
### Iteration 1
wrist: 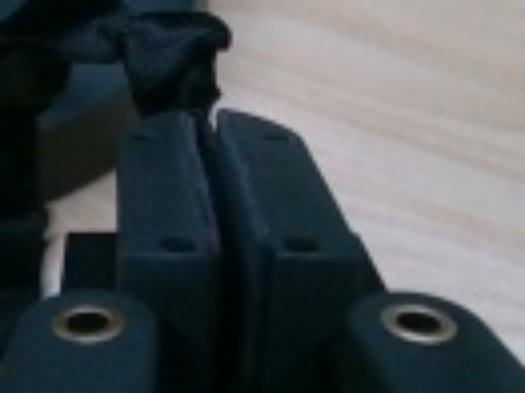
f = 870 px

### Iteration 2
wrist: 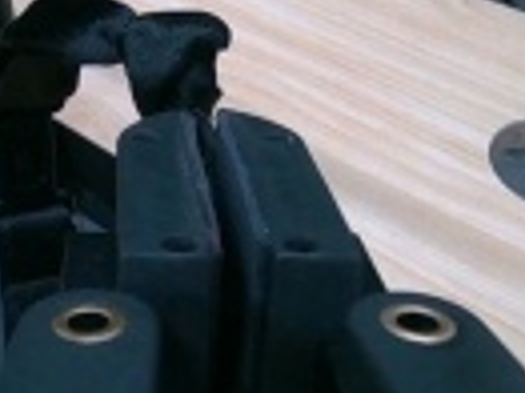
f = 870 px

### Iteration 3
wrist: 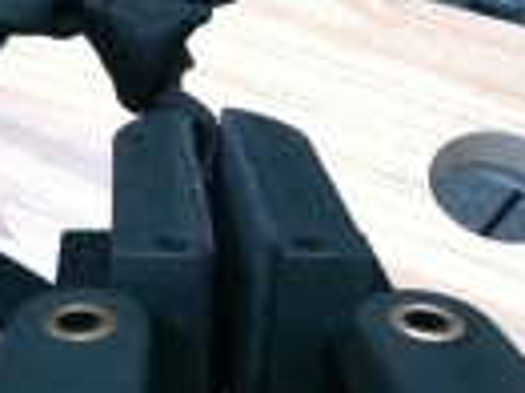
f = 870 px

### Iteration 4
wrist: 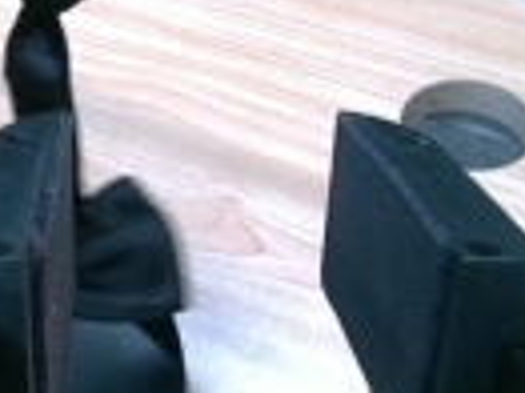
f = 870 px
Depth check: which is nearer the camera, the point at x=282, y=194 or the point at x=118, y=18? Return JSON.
{"answer": "point at x=282, y=194"}
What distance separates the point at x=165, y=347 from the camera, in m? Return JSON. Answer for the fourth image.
{"answer_m": 0.275}
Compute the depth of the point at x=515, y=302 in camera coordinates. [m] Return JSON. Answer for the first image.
{"answer_m": 0.217}
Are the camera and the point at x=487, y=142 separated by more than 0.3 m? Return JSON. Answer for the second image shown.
{"answer": true}
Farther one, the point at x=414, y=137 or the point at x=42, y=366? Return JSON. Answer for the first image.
{"answer": "point at x=414, y=137"}
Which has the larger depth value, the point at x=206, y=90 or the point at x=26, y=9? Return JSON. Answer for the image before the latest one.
{"answer": "point at x=206, y=90"}
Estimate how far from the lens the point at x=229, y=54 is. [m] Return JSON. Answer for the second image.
{"answer_m": 0.390}
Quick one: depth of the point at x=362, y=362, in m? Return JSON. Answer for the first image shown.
{"answer_m": 0.071}
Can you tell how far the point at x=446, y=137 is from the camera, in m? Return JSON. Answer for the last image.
{"answer_m": 0.362}
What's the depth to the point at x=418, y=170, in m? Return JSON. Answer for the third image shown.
{"answer_m": 0.322}
